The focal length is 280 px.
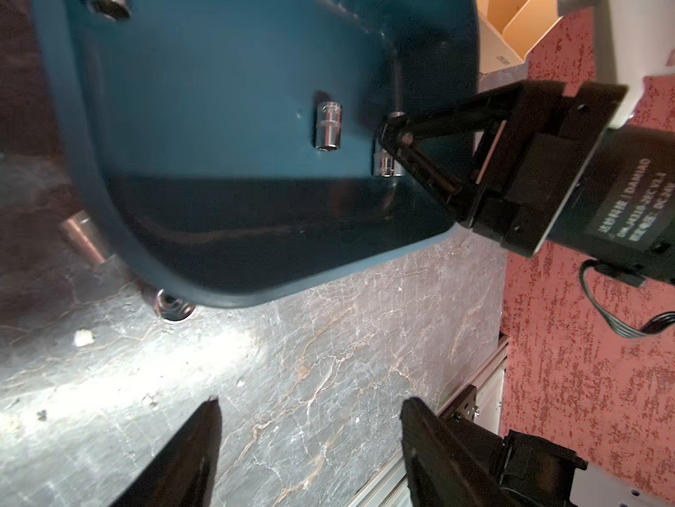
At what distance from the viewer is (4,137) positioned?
90 millimetres

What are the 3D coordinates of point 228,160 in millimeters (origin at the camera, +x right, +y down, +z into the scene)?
(-60, -47, 150)

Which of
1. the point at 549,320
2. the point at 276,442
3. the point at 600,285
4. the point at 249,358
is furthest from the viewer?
the point at 549,320

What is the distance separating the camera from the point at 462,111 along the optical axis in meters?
0.159

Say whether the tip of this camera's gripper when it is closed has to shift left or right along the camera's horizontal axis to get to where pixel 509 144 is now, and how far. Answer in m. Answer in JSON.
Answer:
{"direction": "right", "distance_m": 0.087}

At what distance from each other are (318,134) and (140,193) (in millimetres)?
111

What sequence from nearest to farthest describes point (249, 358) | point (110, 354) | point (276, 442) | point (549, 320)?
point (110, 354) < point (249, 358) < point (276, 442) < point (549, 320)

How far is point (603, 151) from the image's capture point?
0.136m

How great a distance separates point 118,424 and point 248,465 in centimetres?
9.4

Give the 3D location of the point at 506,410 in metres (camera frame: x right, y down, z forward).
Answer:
(0.382, 0.336, 0.691)

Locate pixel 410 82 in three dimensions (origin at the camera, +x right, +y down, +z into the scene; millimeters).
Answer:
(60, -135, 246)

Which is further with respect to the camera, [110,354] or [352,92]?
[352,92]

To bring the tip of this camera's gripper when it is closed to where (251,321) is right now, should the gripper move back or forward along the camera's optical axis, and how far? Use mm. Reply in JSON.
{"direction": "forward", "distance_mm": 80}

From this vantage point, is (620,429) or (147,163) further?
(620,429)

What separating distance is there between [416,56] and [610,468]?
767 mm

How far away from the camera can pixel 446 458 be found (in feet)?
0.232

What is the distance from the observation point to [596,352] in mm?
574

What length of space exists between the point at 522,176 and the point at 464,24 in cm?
14.4

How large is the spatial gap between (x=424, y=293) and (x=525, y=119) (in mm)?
237

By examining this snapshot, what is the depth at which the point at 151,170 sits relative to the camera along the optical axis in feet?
0.403

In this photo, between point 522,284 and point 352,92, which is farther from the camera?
point 522,284

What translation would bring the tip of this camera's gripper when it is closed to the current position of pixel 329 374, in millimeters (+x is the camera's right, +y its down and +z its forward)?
(1, 45, 143)

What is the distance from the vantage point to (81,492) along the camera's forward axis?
0.390ft

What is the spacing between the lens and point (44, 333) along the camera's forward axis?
10.4 cm

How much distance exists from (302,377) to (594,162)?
0.204m

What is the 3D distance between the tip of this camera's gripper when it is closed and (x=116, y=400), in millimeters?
101

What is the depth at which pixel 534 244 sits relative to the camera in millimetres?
131
